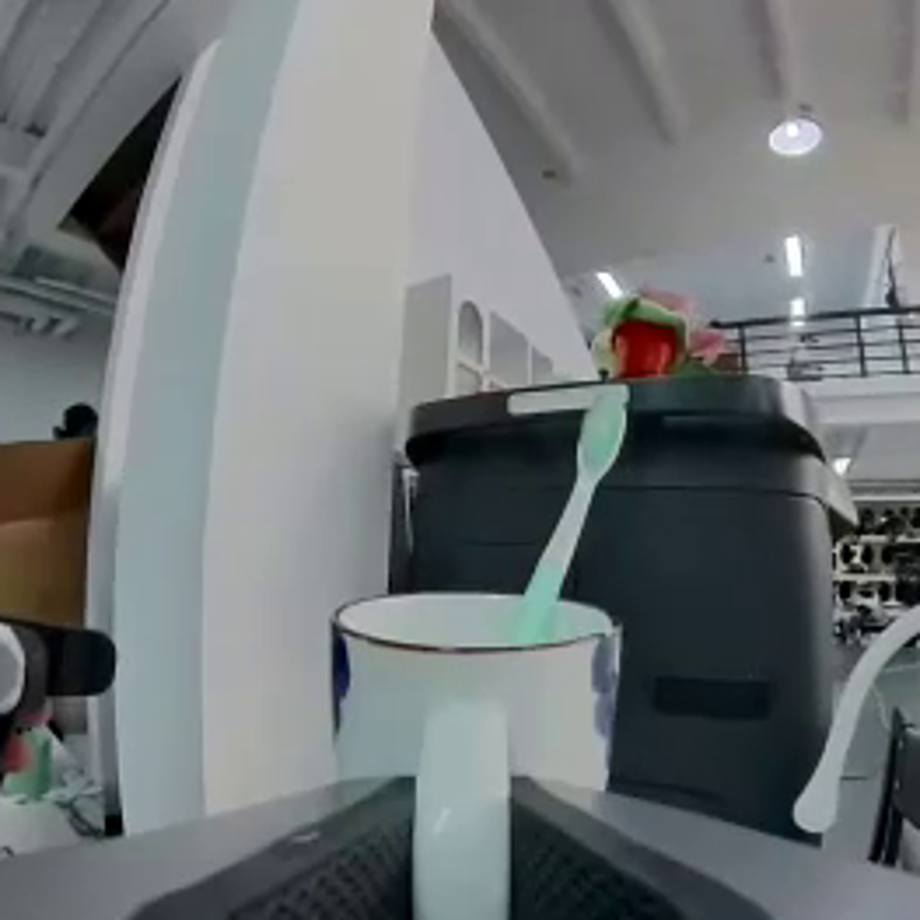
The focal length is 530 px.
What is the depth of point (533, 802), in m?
0.094
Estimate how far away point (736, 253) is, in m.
5.185
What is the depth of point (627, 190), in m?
5.277
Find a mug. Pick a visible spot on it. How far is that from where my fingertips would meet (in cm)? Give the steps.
Where the fingertips would meet: pixel (445, 768), depth ~ 10.7 cm
Mug: pixel (470, 673), depth ~ 11.2 cm
Forward = object depth - fingertip depth = 11.2 - 10.7 = 0.5 cm
Right of the fingertips ~ 0.5 cm
Down from the fingertips ~ -2.0 cm
Distance = sqrt(forward**2 + right**2 + down**2) = sqrt(0.5**2 + 0.5**2 + (-2.0)**2) = 2.1 cm
